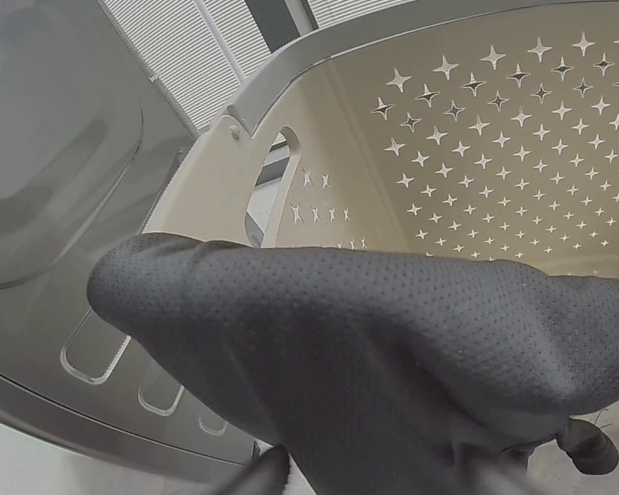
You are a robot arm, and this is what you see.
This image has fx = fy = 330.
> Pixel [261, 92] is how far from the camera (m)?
about 0.206m
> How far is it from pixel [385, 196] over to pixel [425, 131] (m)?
about 0.077m
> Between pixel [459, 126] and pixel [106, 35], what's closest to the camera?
pixel [459, 126]
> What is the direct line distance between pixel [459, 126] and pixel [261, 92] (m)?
about 0.178m
